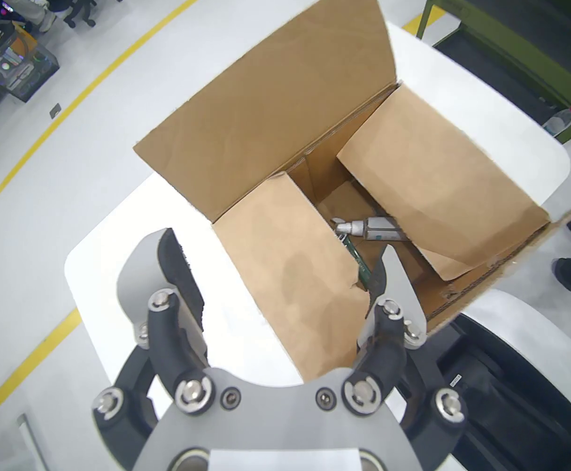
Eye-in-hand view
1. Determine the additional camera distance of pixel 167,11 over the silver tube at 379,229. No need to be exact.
Roughly 1262 mm.
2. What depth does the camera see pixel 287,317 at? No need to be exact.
Roughly 253 mm.
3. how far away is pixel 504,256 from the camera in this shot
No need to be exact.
Roughly 237 mm.
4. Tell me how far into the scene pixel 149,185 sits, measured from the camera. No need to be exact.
Roughly 517 mm.
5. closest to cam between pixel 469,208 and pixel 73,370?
Pixel 469,208.
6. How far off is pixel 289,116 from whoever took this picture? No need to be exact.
Roughly 256 mm.
